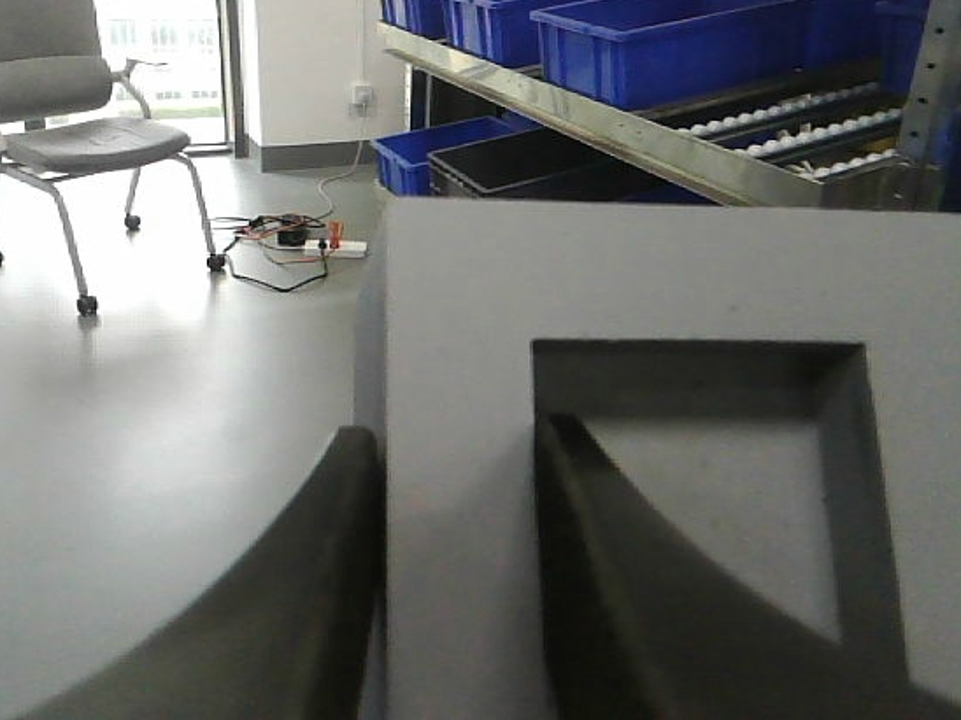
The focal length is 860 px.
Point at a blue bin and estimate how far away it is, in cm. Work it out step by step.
Pixel: (640, 49)
Endpoints: (544, 66), (805, 21)
Size in the image = sqrt((805 - 544)^2 + (66 - 21)^2) = 265 px
True size: about 53.7 cm
Depth = focal length * true size / size in the image = 860 * 53.7 / 265 = 174.3 cm
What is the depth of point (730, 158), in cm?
143.4
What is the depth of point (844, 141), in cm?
151.5
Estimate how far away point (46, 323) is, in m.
2.421
